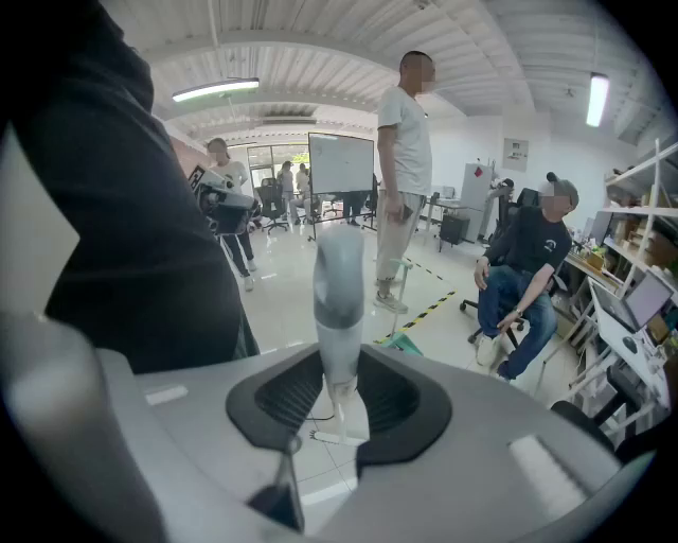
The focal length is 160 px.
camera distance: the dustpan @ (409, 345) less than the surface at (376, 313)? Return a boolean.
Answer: True
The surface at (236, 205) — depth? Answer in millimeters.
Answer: Around 276 millimeters.
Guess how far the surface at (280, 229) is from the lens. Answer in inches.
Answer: Around 141.2 inches.
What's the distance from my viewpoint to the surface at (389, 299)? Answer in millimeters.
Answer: Around 1346 millimeters.
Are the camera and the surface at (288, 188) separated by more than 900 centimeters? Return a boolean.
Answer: False
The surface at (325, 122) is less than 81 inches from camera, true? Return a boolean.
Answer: False
